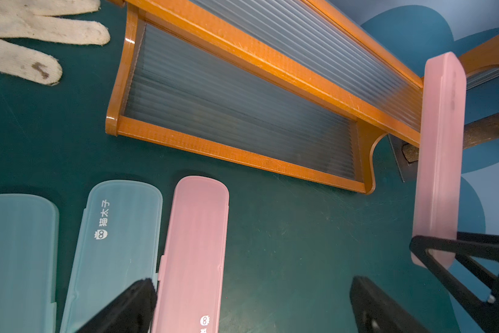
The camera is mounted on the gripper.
Ignoring sideways offset, the pink pencil case at (x=438, y=157) is ahead of the fingertips along the tool axis by 12 centimeters.
The pink pencil case at (x=438, y=157) lies to the gripper's right.
